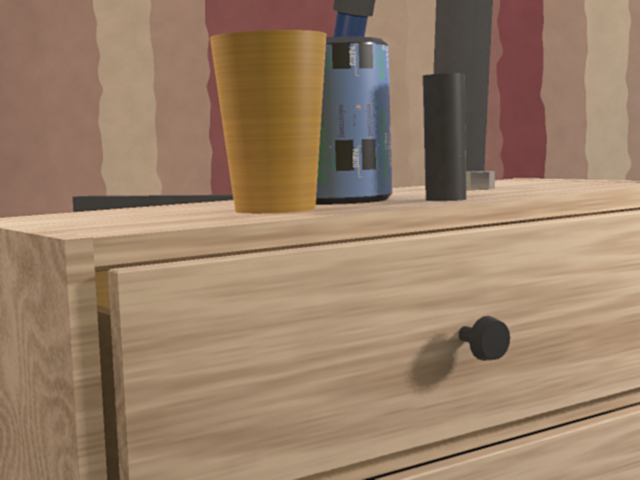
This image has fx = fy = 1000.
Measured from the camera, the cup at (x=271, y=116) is 23.6 in away.
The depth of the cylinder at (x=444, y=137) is 26.0 in.
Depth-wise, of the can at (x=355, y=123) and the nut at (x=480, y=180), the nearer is the can.
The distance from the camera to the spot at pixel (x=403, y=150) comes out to 135.7 in.
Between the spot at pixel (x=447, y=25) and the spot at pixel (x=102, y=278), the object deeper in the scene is the spot at pixel (x=447, y=25).
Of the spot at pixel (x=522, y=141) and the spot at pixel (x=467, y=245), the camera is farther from the spot at pixel (x=522, y=141).
